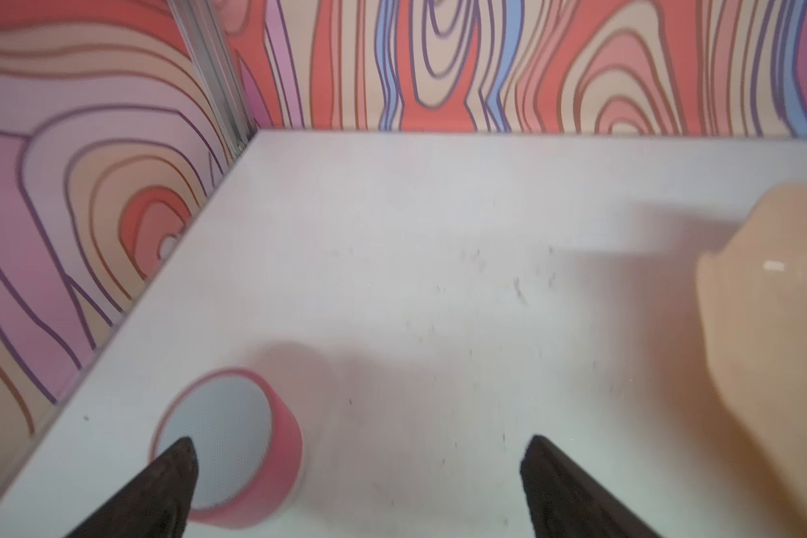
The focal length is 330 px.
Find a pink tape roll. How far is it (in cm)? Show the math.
Pixel: (286, 451)
Opposite edges: (191, 386), (272, 513)
Apparent size = √((272 − 191)² + (513 − 386)²) = 151 px
Real size ≈ 7.1 cm
Distance from the camera = focal length × real size ÷ apparent size = 330 × 7.1 ÷ 151 = 15.5 cm
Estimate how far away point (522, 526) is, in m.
0.165
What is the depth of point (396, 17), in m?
0.352
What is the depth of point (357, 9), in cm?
35.4
